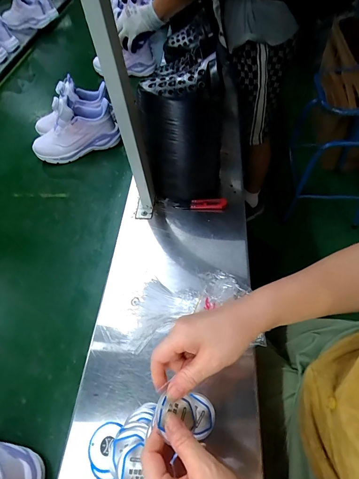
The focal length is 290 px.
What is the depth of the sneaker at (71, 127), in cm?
70.2
